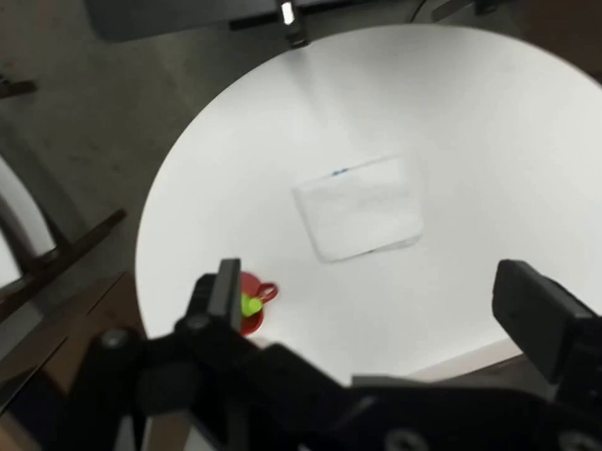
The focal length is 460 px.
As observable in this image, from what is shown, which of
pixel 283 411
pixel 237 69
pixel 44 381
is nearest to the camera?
pixel 283 411

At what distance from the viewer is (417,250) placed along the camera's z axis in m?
0.768

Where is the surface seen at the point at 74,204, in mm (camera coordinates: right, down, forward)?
(-812, -75, 1613)

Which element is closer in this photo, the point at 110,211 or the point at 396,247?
the point at 396,247

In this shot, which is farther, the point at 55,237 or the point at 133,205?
the point at 133,205

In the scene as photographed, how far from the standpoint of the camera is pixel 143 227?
0.786 m

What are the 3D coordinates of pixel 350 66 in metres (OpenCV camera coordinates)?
(0.073, -0.235, 0.684)

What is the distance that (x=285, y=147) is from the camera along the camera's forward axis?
72.4cm

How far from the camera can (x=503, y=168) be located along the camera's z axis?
28.45 inches

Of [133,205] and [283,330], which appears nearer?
[283,330]

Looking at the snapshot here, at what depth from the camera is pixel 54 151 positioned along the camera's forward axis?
5.087 feet

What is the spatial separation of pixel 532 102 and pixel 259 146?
408 mm

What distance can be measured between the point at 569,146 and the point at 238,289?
0.719m

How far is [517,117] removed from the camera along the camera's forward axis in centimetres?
69.8

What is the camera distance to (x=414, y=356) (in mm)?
838

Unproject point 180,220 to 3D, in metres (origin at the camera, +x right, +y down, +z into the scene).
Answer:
(-0.206, -0.009, 0.775)

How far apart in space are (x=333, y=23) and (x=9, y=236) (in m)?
0.983

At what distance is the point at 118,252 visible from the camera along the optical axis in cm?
166.8

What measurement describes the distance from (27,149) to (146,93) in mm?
479

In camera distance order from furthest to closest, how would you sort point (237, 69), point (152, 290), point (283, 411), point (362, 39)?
point (237, 69)
point (152, 290)
point (362, 39)
point (283, 411)

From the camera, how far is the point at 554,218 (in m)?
0.744

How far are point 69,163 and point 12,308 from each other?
2.146 ft

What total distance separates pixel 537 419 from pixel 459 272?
0.726 meters
